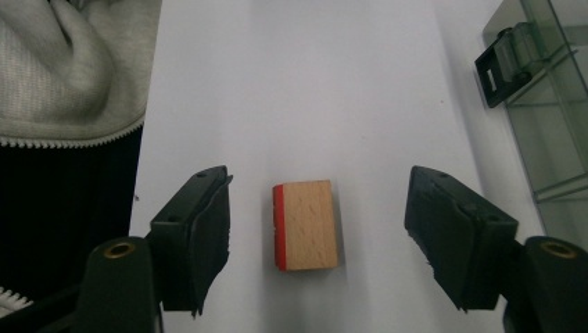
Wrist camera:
Measured across, the small wooden block comes to 0.024 m.
In real life, the small wooden block is about 0.034 m long.
The distance from the camera to the small wooden block is 0.125 m.
